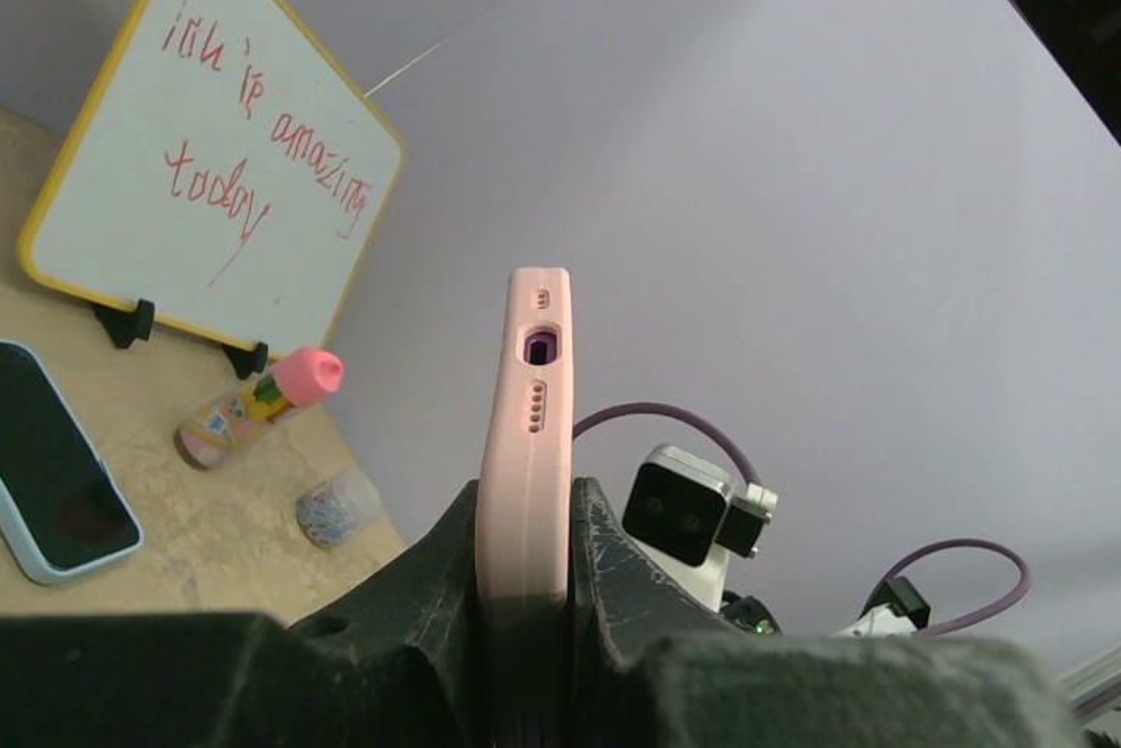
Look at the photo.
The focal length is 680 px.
Does the pink-capped bottle at (228, 425) surpass 2 cm in width?
Answer: yep
real length of the pink-capped bottle at (228, 425), in cm? No need to be exact.
Answer: 14
i need the depth for the pink-capped bottle at (228, 425)
Answer in cm. No need to be exact.
Answer: 50
Depth estimate for the phone at (66, 521), please. Answer in cm. No need to be exact.
Answer: 37
